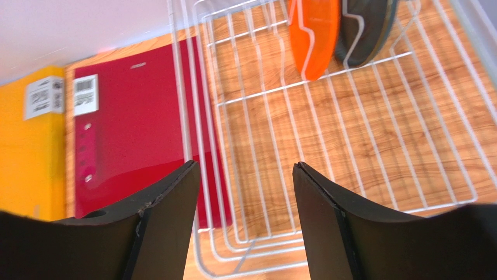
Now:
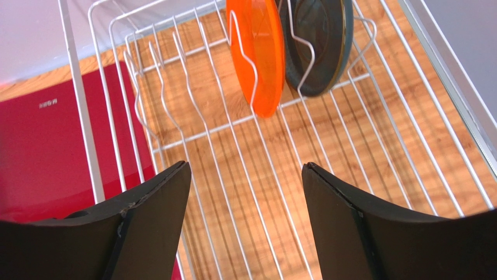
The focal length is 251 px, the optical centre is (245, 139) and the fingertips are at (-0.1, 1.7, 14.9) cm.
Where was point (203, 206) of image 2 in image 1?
[255, 154]
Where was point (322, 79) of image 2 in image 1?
[366, 53]
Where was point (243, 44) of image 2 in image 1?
[303, 19]
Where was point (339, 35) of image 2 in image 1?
[383, 13]
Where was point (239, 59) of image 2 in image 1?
[296, 36]
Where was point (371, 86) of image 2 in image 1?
[412, 66]
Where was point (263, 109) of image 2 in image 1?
[313, 72]
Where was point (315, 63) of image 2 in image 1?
[361, 37]
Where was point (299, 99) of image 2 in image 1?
[345, 70]
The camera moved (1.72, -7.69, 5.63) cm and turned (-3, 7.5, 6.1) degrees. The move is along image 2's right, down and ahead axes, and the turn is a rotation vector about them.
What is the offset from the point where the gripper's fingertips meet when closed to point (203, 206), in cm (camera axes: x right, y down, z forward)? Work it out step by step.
Same point in image 1: (255, 154)
Lens distortion: small
With the camera's turn undone = (255, 154) rotated by (3, -7.5, -6.1) degrees = (223, 141)
Disparity in y = 141 - 206 = -65 px
Pixels from centre = 141 - 139 = 2 px
Depth = (focal length * move down - pixels from centre * move ahead) / disparity = (251 * (-7.69) - 2 * 5.63) / (-65) = (-1930.19 - 11.26) / (-65) = -1941.45 / (-65) = 29.9 cm
Right of the camera = (x - centre x) * depth / focal length = (203 - 245) * 29.9 / 251 = -5.0 cm
Down from the camera = (y - centre y) * depth / focal length = (206 - 139) * 29.9 / 251 = 8.0 cm
From the fingertips = (right, down, depth) - fingertips = (-5.0, 8.0, 29.9) - (-0.1, 1.7, 14.9) = (-4.9, 6.3, 15.0) cm
Between the fingers? no
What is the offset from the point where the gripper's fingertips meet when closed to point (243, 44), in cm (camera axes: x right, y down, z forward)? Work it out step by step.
Same point in image 1: (303, 19)
Lens distortion: small
With the camera's turn undone = (303, 19) rotated by (3, -7.5, -6.1) degrees = (257, 1)
Disparity in y = 1 - 44 = -43 px
Pixels from centre = 1 - 139 = -138 px
Depth = (focal length * move down - pixels from centre * move ahead) / disparity = (251 * (-7.69) - (-138) * 5.63) / (-43) = (-1930.19 - (-776.94)) / (-43) = -1153.25 / (-43) = 26.8 cm
Right of the camera = (x - centre x) * depth / focal length = (243 - 245) * 26.8 / 251 = -0.2 cm
Down from the camera = (y - centre y) * depth / focal length = (44 - 139) * 26.8 / 251 = -10.1 cm
From the fingertips = (right, down, depth) - fingertips = (-0.2, -10.1, 26.8) - (-0.1, 1.7, 14.9) = (-0.1, -11.8, 11.9) cm
Between the fingers? no
